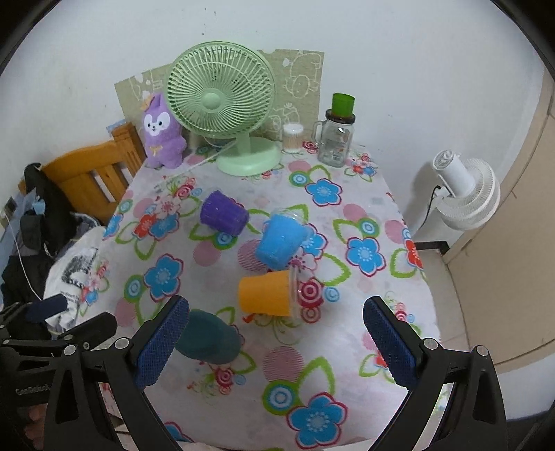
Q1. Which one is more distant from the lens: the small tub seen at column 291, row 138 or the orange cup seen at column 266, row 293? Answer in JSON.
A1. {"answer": "small tub"}

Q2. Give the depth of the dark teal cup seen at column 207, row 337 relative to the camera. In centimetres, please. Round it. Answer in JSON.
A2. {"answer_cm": 19}

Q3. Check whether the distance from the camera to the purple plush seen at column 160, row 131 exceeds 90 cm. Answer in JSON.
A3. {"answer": false}

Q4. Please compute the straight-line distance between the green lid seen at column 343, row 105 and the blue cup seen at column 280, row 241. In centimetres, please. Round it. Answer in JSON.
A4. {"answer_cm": 34}

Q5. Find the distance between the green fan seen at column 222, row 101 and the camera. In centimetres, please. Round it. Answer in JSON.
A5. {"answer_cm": 31}

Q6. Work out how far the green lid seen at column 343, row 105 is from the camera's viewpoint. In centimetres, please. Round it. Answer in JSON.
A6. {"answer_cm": 40}

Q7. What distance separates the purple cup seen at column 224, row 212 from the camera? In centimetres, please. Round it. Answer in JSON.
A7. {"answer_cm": 37}

